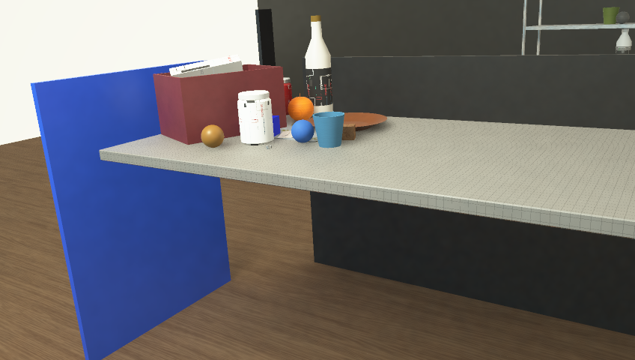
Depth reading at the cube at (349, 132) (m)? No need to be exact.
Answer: 1.4 metres or so.
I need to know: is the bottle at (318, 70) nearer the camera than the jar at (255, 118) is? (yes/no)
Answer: No.
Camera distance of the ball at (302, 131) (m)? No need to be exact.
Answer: 1.3 metres.
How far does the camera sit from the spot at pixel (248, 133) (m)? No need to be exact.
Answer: About 1.4 metres from the camera.
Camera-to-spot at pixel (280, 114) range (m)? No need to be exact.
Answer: 1.6 metres from the camera.
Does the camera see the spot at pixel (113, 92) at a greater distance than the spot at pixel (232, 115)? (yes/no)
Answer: Yes.
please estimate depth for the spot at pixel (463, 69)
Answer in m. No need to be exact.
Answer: About 1.8 metres from the camera.
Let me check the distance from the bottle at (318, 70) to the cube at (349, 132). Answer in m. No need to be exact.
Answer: I get 0.3 metres.
